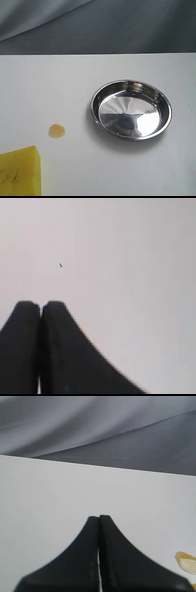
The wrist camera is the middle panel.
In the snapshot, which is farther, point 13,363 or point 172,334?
point 172,334

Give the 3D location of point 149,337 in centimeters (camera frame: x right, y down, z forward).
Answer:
(4.1, 3.4, 37.5)

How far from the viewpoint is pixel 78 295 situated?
404 mm

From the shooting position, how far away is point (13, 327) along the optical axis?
100 millimetres

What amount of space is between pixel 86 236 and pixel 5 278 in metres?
0.11

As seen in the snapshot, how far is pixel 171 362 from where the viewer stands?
358mm

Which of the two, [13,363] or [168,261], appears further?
[168,261]

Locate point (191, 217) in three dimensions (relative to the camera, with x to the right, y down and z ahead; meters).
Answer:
(0.112, -0.095, 0.531)

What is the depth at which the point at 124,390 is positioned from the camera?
0.252 feet

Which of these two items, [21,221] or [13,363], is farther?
[21,221]

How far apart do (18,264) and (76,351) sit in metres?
0.35

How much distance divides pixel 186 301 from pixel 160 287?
27mm

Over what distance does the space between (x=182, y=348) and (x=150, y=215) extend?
20.9 centimetres

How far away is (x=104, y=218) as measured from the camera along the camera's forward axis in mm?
511

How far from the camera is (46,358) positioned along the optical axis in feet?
0.32

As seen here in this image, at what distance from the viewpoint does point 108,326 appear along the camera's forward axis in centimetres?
37.9

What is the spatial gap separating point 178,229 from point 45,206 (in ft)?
0.52

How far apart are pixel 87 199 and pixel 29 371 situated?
1.572 feet

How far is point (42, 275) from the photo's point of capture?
1.374 ft

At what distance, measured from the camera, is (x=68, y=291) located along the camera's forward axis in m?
0.41

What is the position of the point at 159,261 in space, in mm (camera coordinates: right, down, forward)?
(63, -37, 458)
